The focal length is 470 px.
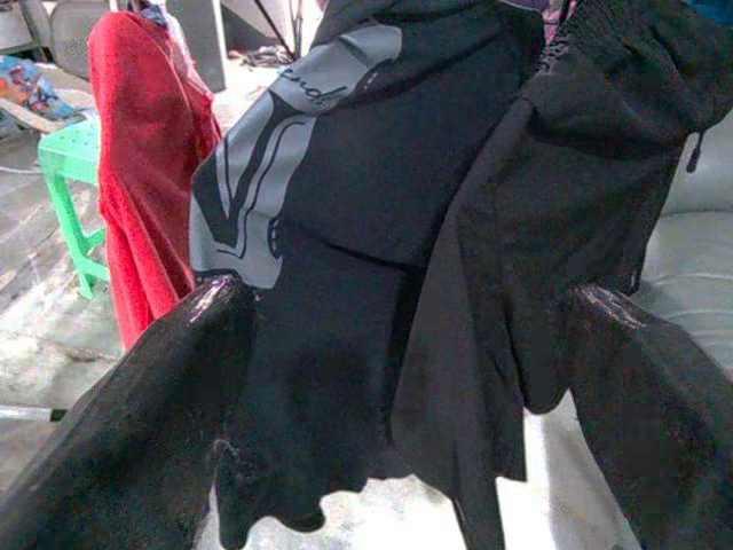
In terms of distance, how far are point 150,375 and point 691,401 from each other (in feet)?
0.250

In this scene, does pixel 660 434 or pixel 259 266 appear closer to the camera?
pixel 660 434

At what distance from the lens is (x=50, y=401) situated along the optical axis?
37.32 inches

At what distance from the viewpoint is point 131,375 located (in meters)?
0.066

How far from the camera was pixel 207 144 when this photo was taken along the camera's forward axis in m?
0.490

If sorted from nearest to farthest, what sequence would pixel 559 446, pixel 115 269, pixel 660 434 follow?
pixel 660 434 → pixel 115 269 → pixel 559 446

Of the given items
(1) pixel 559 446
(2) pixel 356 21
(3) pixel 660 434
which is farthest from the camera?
(1) pixel 559 446

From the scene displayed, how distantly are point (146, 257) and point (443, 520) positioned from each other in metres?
0.647

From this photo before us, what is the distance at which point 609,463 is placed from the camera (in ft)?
0.271

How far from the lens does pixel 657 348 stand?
7.3 cm

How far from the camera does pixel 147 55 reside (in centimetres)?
39.9

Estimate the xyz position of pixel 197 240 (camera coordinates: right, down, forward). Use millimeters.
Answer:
(-122, -21, 336)

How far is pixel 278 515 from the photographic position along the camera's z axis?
56.4 cm

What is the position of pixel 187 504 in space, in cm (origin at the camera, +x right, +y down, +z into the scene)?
(-2.7, 3.6, 7.0)

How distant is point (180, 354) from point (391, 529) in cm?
81.4

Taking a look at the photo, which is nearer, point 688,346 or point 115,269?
point 688,346

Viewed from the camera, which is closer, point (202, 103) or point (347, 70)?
point (347, 70)

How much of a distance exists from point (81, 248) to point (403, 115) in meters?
1.063

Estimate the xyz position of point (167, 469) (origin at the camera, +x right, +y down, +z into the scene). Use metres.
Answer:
(-0.028, 0.028, 0.066)

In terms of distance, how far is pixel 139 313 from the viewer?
445mm

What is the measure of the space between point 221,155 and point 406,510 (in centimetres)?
70.0

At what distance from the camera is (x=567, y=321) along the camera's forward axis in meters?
0.097

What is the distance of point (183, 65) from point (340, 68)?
0.211 m
